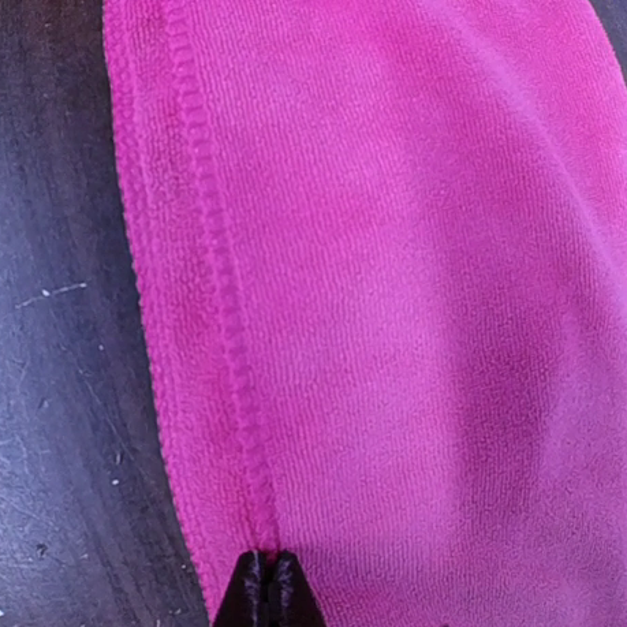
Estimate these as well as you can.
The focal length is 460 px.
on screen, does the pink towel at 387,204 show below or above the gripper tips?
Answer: In the camera image, the pink towel at 387,204 is above the gripper tips.
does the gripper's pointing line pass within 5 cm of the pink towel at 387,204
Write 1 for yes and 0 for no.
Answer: 0
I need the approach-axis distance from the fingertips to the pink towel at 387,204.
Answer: 3.8 cm from the fingertips.
